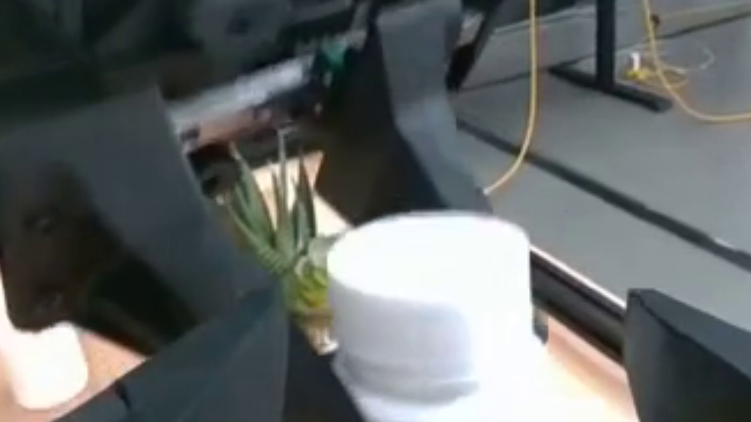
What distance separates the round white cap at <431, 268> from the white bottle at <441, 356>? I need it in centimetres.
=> 1.4 cm
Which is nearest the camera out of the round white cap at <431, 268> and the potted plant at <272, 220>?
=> the round white cap
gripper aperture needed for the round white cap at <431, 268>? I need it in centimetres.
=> 3.3 cm
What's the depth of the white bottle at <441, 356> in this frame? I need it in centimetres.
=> 11.8 cm
